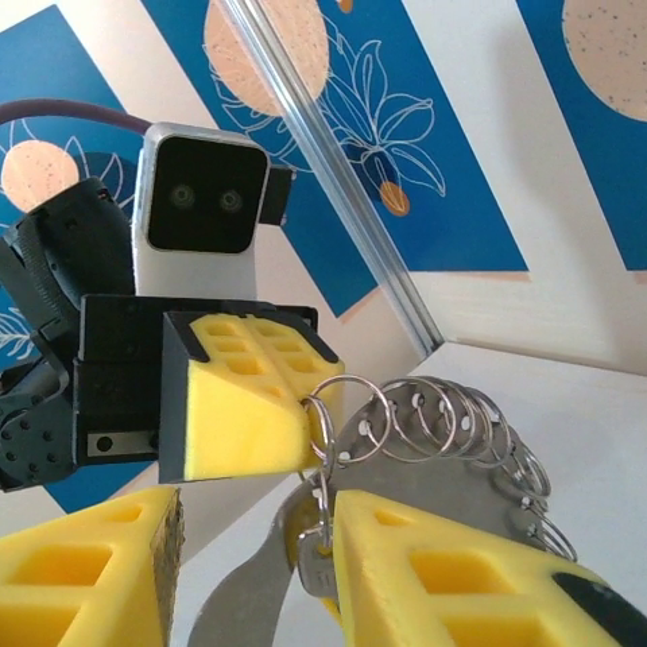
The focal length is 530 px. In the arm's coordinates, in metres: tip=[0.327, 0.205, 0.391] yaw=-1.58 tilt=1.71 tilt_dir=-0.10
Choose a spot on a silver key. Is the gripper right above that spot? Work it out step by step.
Silver key: pixel (314, 562)
Going straight down, the gripper lands: below the picture
Offset right in the picture ~ -0.004 m
Offset up in the picture ~ 0.021 m
Picture right, in the arm's axes = (cos(yaw), sin(yaw)) = (cos(-1.58), sin(-1.58)) = (-0.009, -1.000)
Picture up, in the arm's axes = (-sin(yaw), cos(yaw)) = (1.000, -0.009)
Move = offset right * picture right + offset up * picture up = -0.004 * (-0.009, -1.000) + 0.021 * (1.000, -0.009) = (0.021, 0.004) m
New position = tip + move = (0.327, 0.205) + (0.021, 0.004) = (0.348, 0.209) m
Distance to move = sqrt(0.021**2 + 0.004**2) = 0.021 m
Lined up (within 0.02 m)? 0.021 >= 0.02, so no
